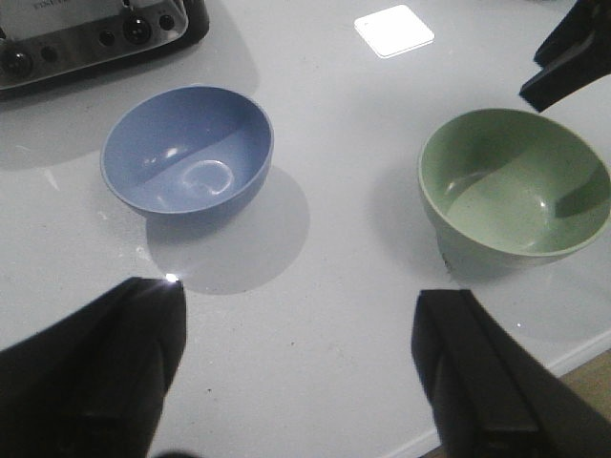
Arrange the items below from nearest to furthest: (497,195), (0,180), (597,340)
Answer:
(597,340), (497,195), (0,180)

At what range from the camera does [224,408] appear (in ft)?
1.01

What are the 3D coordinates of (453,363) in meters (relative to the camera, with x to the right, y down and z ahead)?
(0.026, 0.028, 0.084)

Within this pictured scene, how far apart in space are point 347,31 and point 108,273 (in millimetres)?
361

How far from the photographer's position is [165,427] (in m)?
0.30

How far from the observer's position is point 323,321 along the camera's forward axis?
1.115 feet

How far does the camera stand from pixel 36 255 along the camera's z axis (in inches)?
15.08

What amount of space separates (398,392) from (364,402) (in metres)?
0.02

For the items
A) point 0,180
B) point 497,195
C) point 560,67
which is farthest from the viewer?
point 0,180

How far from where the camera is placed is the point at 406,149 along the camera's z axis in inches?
16.84

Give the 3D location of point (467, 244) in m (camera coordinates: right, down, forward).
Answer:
(0.110, 0.025, 0.320)

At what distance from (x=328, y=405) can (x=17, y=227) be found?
0.30 m

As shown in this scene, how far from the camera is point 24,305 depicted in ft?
1.17

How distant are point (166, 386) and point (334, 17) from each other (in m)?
0.52

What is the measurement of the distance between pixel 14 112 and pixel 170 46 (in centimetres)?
17.1

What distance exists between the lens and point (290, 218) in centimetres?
39.2

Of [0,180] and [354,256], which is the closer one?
[354,256]

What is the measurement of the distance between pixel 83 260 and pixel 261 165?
0.16 meters

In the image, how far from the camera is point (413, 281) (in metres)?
0.35

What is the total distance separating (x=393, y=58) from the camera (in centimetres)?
50.2

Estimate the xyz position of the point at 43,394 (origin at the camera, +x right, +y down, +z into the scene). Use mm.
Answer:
(-39, 28, 70)

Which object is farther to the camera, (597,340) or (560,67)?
(597,340)

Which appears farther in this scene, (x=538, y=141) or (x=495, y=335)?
(x=538, y=141)
